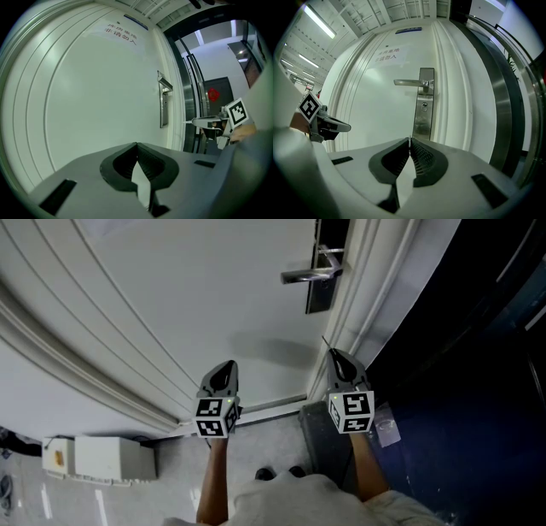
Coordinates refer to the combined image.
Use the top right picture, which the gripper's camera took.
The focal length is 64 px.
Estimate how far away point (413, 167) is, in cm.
21.8
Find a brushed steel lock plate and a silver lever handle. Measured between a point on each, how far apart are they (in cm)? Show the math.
Brushed steel lock plate: at (422, 120), depth ≈ 24.7 cm
Silver lever handle: at (407, 82), depth ≈ 22.4 cm
Difference across the image ≈ 15.3 cm
Depth difference = 24.7 - 22.4 = 2.3 cm
Distance = sqrt(difference across the image^2 + depth difference^2) = sqrt(15.3^2 + 2.3^2) = 15.5 cm
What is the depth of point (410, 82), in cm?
22.2
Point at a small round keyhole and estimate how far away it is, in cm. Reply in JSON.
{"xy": [424, 106], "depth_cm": 25.5}
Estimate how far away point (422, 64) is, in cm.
31.1
